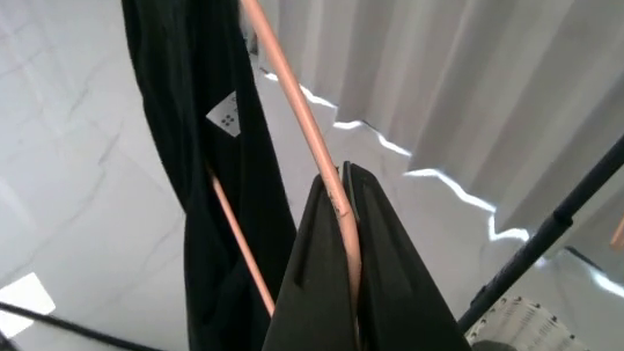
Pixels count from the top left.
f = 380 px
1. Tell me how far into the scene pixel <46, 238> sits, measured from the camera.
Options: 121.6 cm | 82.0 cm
121.6 cm
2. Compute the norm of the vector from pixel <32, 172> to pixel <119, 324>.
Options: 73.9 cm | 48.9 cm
73.9 cm
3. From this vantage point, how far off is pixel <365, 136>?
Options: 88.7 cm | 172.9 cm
172.9 cm
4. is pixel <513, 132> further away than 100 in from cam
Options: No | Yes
No
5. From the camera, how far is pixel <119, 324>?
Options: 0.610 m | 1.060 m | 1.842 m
1.060 m
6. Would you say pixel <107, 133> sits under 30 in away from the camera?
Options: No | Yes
No
